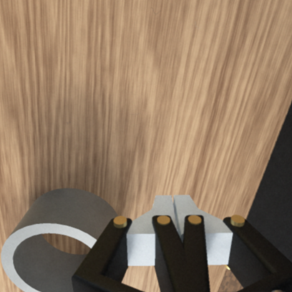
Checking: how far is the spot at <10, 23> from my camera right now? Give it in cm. Roughly 17.9 cm from the viewpoint.
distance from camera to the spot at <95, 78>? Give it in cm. I'd say 19.2 cm.
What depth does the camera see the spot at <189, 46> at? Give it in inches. About 7.1 in.
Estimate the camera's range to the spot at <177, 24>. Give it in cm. Its depth is about 17.5 cm.
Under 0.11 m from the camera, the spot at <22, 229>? No.
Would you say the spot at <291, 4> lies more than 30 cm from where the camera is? No.
